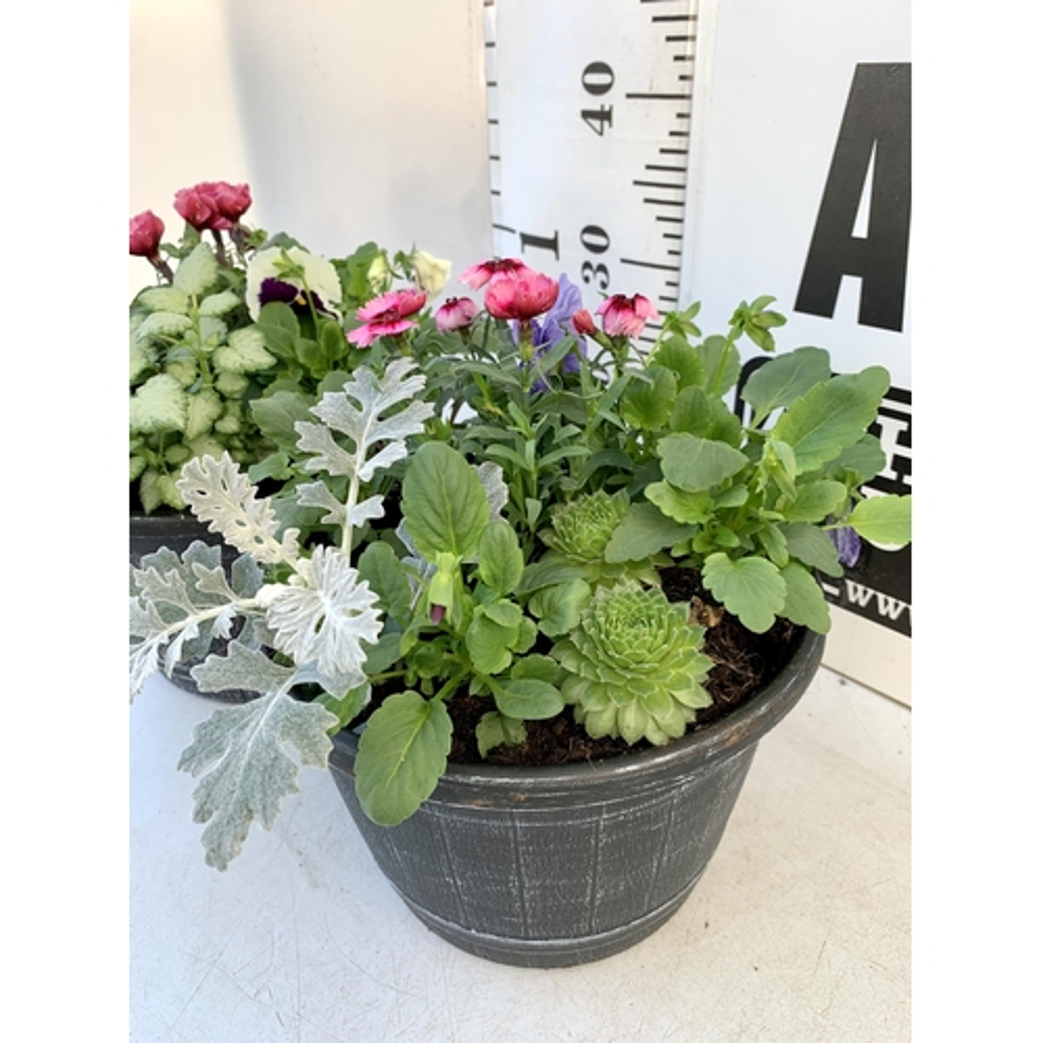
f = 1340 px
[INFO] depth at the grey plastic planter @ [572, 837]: 74.9 cm
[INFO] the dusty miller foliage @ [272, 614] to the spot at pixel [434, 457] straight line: 12.0 cm
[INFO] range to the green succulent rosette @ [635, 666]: 70.4 cm
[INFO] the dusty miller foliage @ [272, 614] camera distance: 65.4 cm
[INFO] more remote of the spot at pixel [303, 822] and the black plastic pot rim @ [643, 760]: the spot at pixel [303, 822]
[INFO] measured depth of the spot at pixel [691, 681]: 73.1 cm
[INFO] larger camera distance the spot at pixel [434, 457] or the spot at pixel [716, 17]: the spot at pixel [716, 17]
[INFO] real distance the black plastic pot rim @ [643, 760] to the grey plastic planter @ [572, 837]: 7.4 cm
